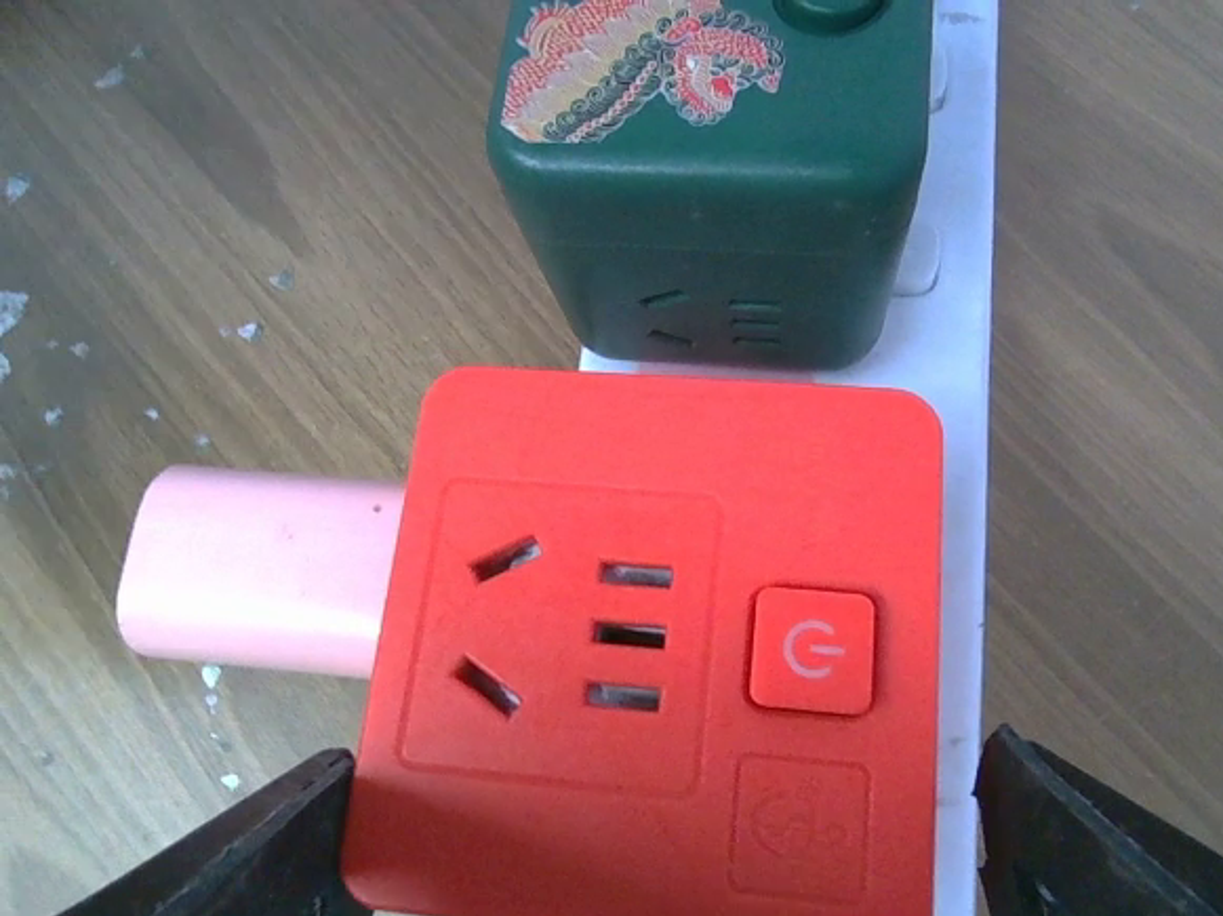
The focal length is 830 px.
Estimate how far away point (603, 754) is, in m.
0.08
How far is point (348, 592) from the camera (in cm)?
10.2
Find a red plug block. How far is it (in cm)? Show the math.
Position in the image: (653, 714)
Edges: (383, 620), (935, 689)
Size in the image = sqrt((935 - 383)**2 + (689 - 620)**2) = 556 px
True size ~ 5.7 cm
Distance = focal length * true size / size in the image = 830 * 5.7 / 556 = 8.5 cm
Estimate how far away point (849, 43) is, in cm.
10.1
